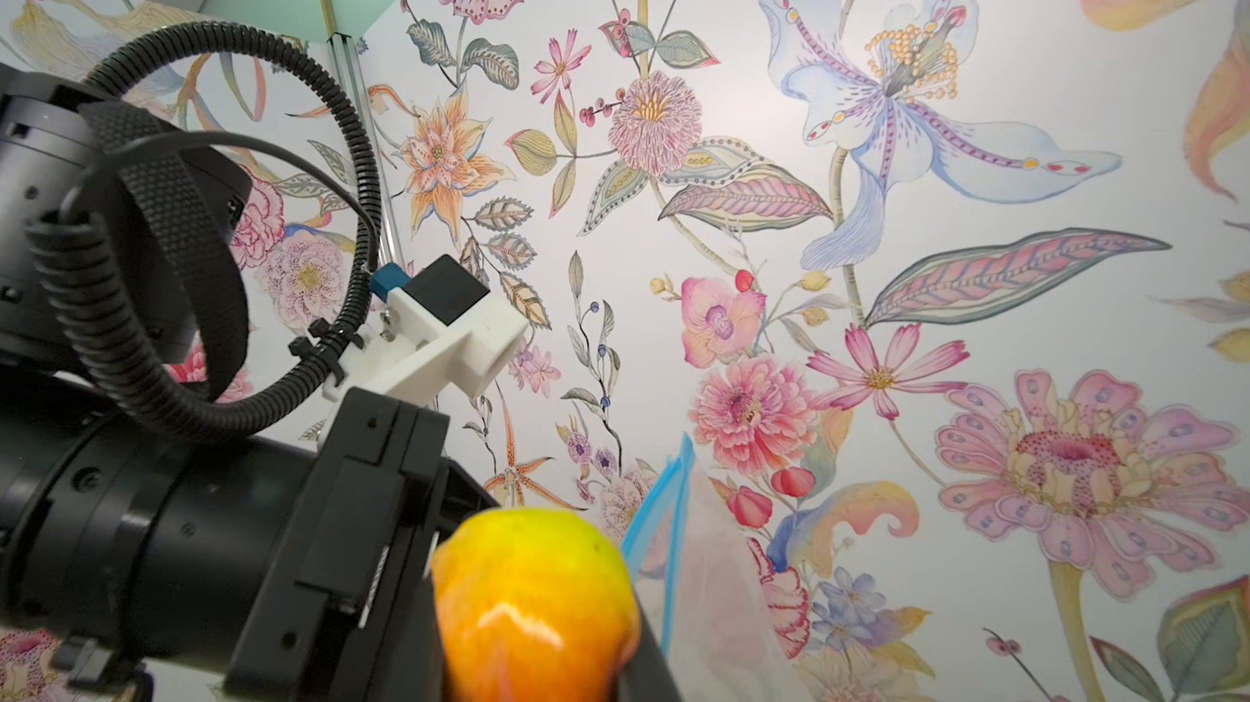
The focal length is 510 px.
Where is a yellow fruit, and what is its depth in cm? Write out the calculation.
Pixel: (533, 605)
Edge pixels: (445, 654), (632, 654)
Span in pixels = 632 - 445 = 187 px
Real span ~ 2.5 cm
Distance from the camera = focal length * real span / span in pixels = 510 * 2.5 / 187 = 6.8 cm
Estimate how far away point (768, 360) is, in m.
0.467
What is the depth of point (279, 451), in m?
0.140
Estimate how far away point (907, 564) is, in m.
0.425
